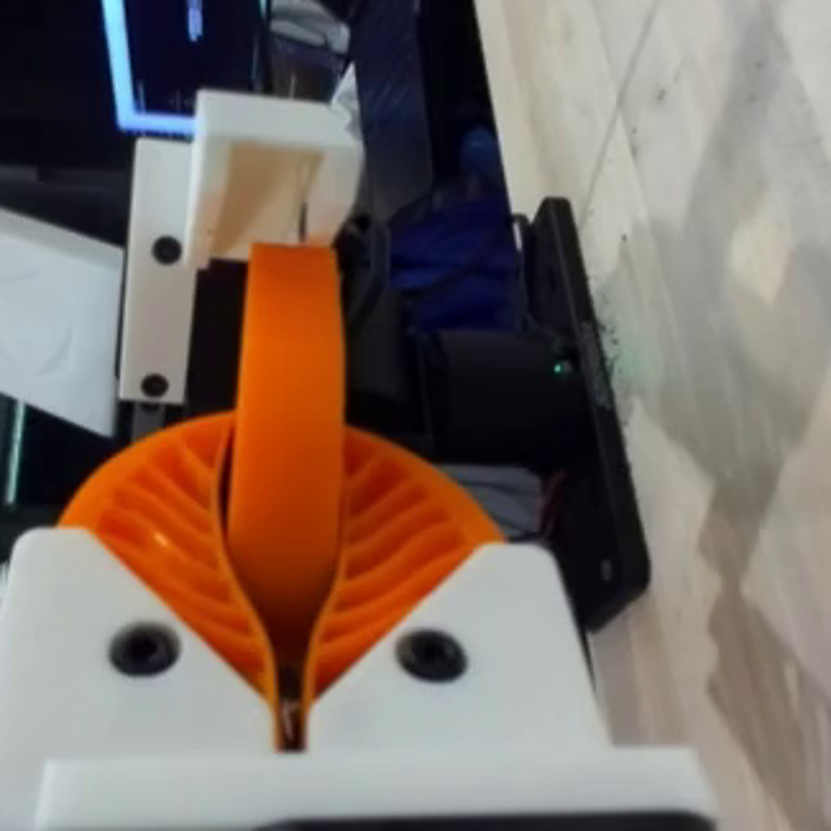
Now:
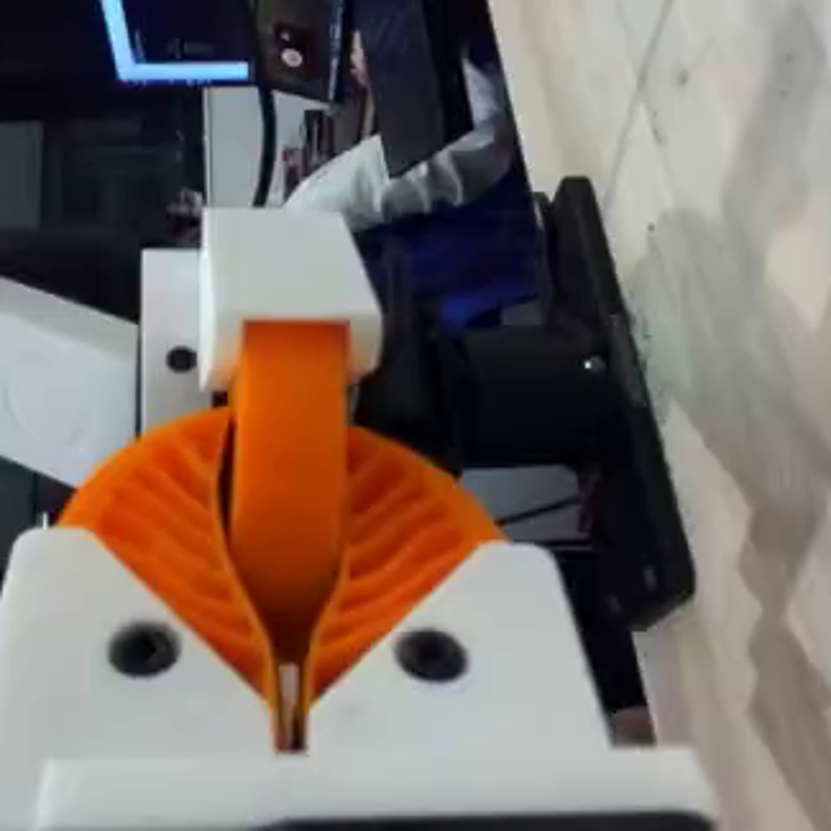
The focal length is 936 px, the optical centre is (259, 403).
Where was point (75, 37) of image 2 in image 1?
[78, 87]
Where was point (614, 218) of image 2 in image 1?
[590, 233]
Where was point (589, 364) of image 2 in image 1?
[559, 368]
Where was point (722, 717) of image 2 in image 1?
[670, 706]
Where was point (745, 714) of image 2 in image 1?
[692, 700]
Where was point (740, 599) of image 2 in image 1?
[692, 585]
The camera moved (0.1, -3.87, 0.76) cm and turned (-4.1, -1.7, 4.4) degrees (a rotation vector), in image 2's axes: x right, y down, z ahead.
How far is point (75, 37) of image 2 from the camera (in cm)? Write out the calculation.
Same point in image 1: (78, 87)
Lens distortion: small
With the camera's turn undone = (78, 87) rotated by (4.1, 1.7, -4.4) degrees = (75, 27)
Shift in y = 27 − 37 = -10 px
Pixels from centre = 27 − 403 = -376 px
Depth = (focal length × move down − pixels from centre × move ahead) ÷ shift = (936 × (-3.87) − (-376) × 0.76) ÷ (-10) = (-3622.32 − (-285.76)) ÷ (-10) = -3336.56 ÷ (-10) = 333.7 cm
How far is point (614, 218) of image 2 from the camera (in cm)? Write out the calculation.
Same point in image 1: (590, 233)
Lens distortion: small
With the camera's turn undone = (590, 233) rotated by (4.1, 1.7, -4.4) degrees = (610, 134)
Shift in y = 134 − 218 = -84 px
Pixels from centre = 134 − 403 = -269 px
Depth = (focal length × move down − pixels from centre × move ahead) ÷ shift = (936 × (-3.87) − (-269) × 0.76) ÷ (-84) = (-3622.32 − (-204.44)) ÷ (-84) = -3417.88 ÷ (-84) = 40.7 cm
